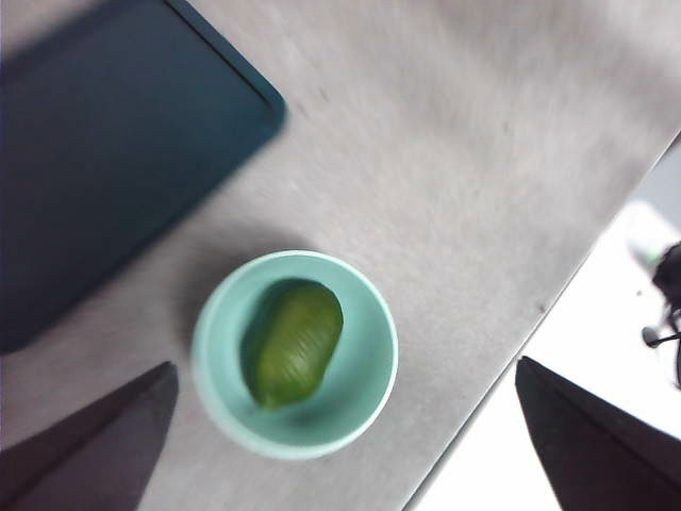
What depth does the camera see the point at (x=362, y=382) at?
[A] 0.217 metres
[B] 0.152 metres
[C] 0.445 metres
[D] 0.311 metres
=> D
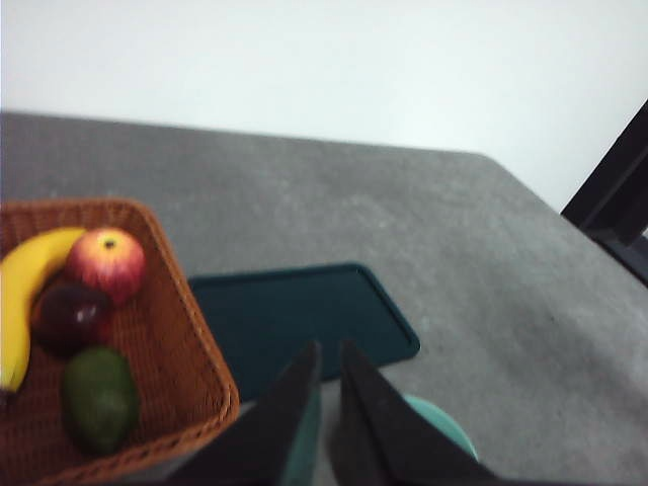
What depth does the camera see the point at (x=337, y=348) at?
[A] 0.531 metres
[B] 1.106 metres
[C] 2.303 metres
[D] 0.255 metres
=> A
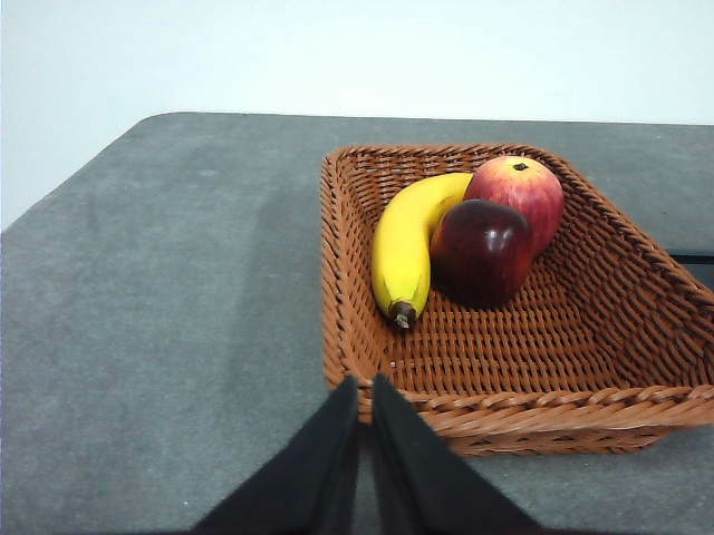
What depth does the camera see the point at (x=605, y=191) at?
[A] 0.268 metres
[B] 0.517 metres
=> B
